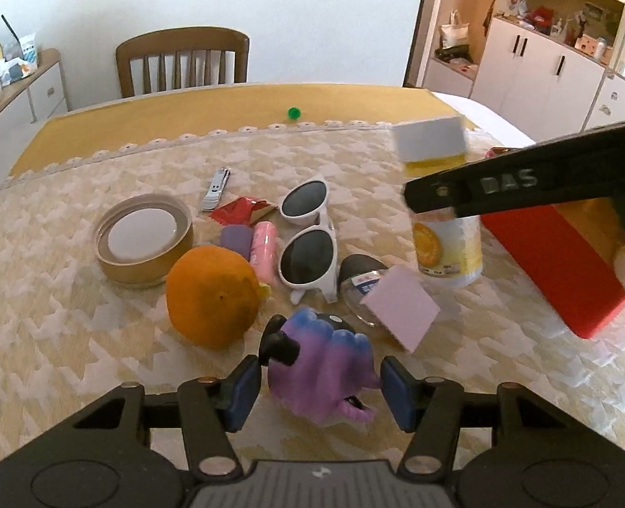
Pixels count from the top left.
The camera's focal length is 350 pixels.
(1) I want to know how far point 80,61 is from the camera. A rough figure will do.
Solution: Along the camera's viewing axis, point 80,61 is 82 cm out.
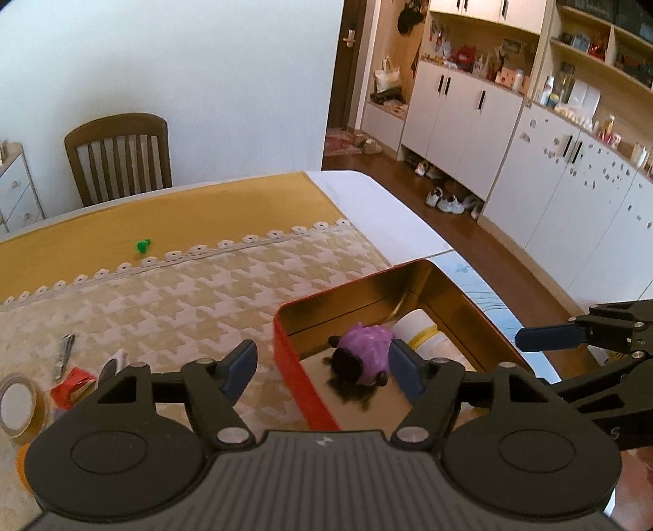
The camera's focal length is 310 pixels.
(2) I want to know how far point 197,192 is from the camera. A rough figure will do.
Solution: Along the camera's viewing axis, point 197,192 is 47 cm out.
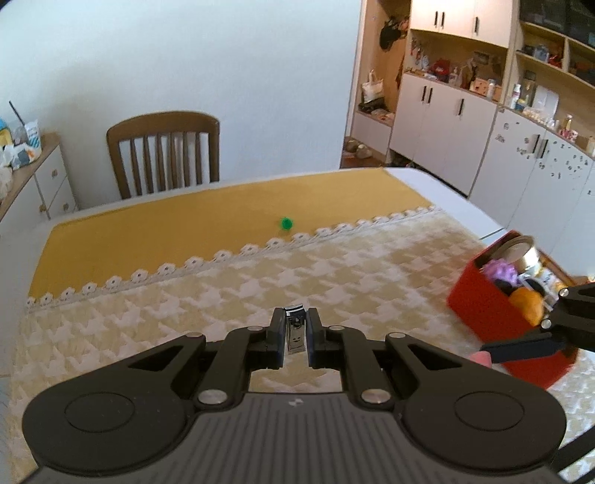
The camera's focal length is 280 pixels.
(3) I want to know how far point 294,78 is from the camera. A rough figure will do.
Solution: Along the camera's viewing axis, point 294,78 is 101 cm out.
